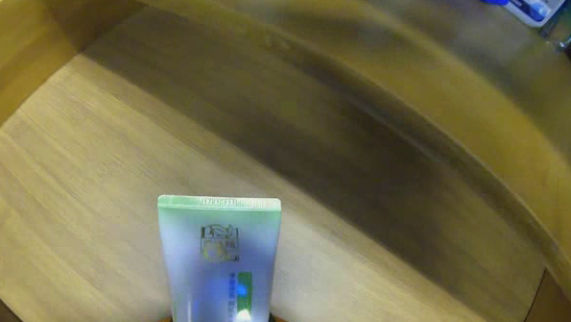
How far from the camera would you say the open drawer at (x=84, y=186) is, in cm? 15.7 centimetres
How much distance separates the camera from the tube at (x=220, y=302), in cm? 10.1 centimetres
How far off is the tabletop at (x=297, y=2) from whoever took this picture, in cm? 10.8 centimetres
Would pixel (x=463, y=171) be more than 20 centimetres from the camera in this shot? No
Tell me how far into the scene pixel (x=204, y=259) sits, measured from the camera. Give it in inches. 3.9 inches
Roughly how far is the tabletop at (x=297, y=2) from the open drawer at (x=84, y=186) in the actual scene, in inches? 6.3 inches
